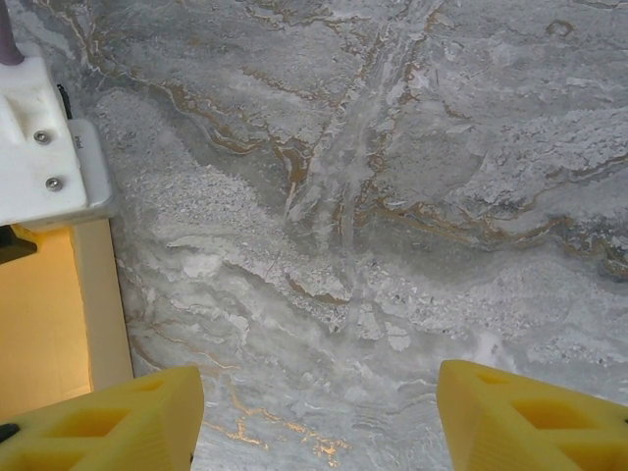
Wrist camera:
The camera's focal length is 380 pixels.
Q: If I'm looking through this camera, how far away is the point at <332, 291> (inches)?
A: 8.7 in
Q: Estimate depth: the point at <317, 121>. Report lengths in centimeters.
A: 24.4 cm
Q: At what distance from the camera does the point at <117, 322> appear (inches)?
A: 9.1 in
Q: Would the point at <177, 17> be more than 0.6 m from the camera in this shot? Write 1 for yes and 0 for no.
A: 0
